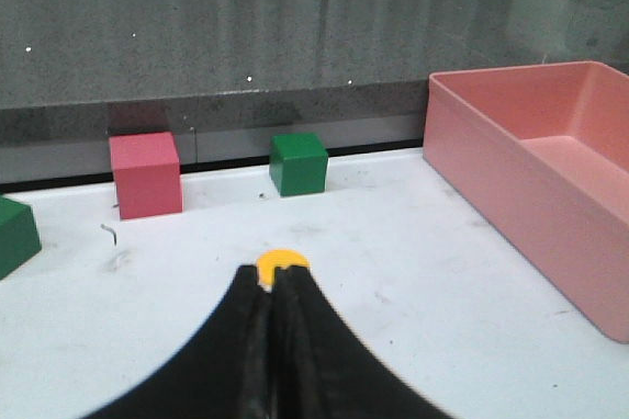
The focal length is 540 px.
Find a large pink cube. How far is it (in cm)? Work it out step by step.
Pixel: (144, 159)
Opposite edges: (142, 134), (152, 216)
Apparent span = √((152 - 142)² + (216 - 134)²) = 83 px
Actual span ≈ 8.1 cm
Distance = focal length · actual span / apparent span = 540 · 8.1 / 83 = 52.7 cm
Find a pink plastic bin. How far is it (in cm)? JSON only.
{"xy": [532, 156], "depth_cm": 45.6}
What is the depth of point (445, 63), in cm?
64.6
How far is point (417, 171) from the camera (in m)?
0.61
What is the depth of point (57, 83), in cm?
54.0
